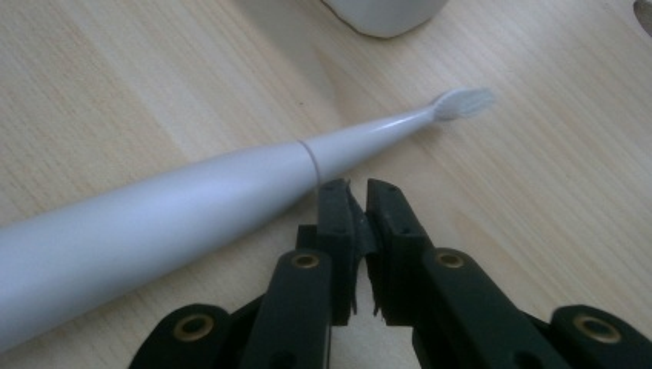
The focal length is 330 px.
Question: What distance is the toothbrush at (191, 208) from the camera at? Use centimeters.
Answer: 9.5 centimeters.

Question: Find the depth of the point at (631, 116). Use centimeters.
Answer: 19.5 centimeters.

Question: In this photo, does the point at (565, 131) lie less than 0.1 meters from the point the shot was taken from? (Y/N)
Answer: N.

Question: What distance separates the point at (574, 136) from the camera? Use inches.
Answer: 6.8 inches.

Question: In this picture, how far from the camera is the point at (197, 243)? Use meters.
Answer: 0.097 meters.

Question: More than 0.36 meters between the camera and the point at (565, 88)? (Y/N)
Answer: N.

